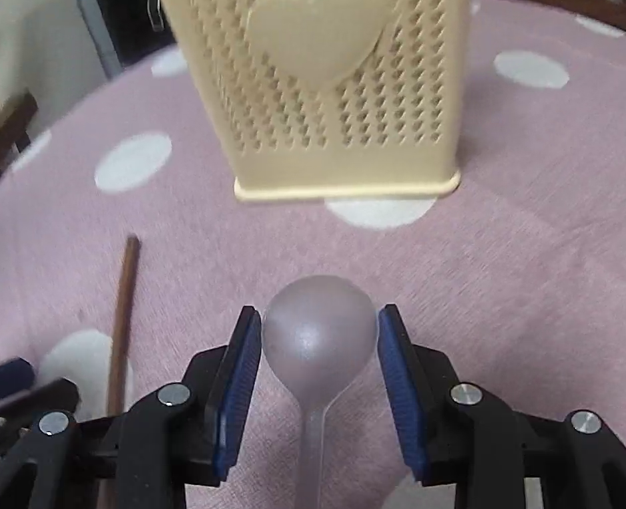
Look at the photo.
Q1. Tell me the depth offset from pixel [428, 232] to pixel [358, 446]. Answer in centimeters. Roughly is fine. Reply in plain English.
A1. Estimated -6 cm.

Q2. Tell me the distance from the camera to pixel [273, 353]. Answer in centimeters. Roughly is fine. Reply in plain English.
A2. Estimated at 13 cm.

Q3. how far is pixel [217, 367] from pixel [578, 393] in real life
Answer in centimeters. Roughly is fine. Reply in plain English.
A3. I get 14 cm.

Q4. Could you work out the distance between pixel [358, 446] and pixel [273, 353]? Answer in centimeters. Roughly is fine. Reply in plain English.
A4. About 5 cm, straight-line.

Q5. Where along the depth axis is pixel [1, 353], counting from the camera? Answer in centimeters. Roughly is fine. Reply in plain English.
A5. Pixel [1, 353] sits about 19 cm away.

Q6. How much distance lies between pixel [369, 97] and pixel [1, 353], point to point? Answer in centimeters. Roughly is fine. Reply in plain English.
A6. Just about 26 cm.

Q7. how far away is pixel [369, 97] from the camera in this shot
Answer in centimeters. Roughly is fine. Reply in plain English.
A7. Estimated at 18 cm.

